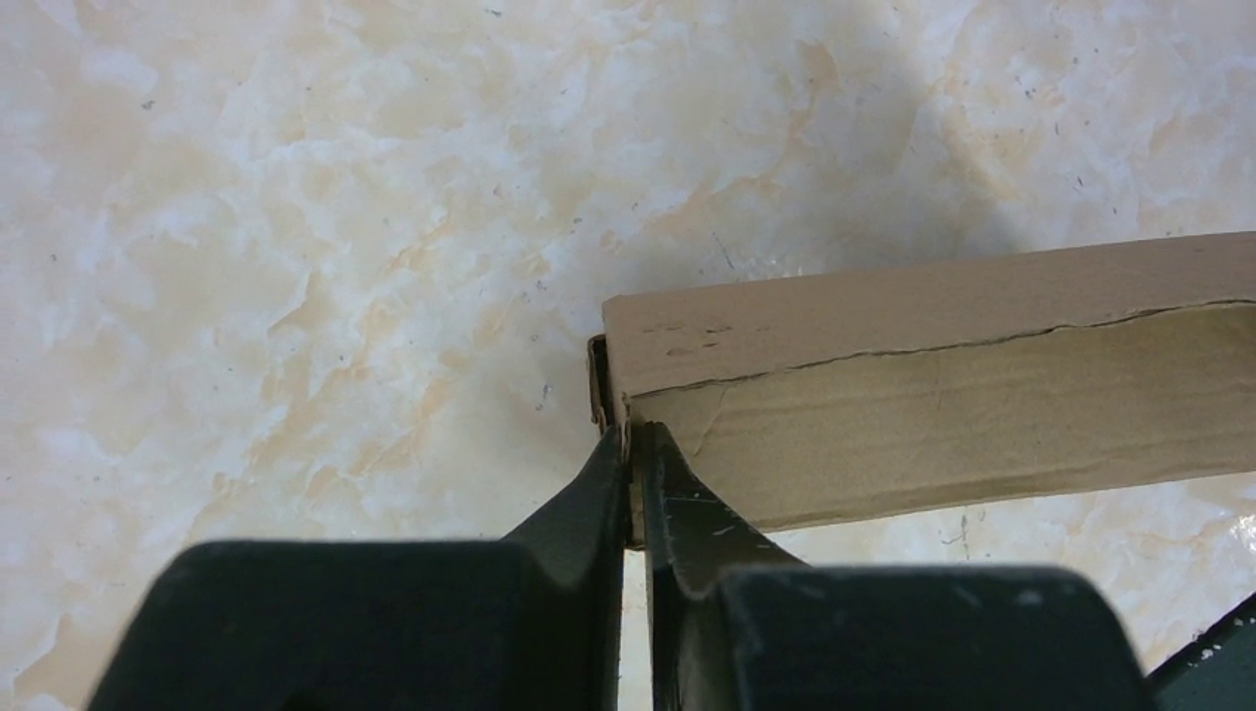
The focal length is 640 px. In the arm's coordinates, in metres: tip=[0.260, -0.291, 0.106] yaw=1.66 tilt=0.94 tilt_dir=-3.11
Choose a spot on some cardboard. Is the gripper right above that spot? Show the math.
Cardboard: at (896, 391)
Going straight down, the gripper lands at: (619, 422)
Offset right in the picture ≈ 0.069 m
Offset up in the picture ≈ 0.012 m
Picture right, in the arm's axes = (cos(yaw), sin(yaw)) = (cos(1.66), sin(1.66)) = (-0.089, 0.996)
Picture up, in the arm's axes = (-sin(yaw), cos(yaw)) = (-0.996, -0.089)
Move = offset right * picture right + offset up * picture up = 0.069 * (-0.089, 0.996) + 0.012 * (-0.996, -0.089) = (-0.018, 0.068) m
Target = tip + move = (0.260, -0.291) + (-0.018, 0.068) = (0.242, -0.223) m
Length of the move = sqrt((-0.018)^2 + 0.068^2) = 0.070 m
Lined up (within 0.02 m)? 0.070 >= 0.02, so no
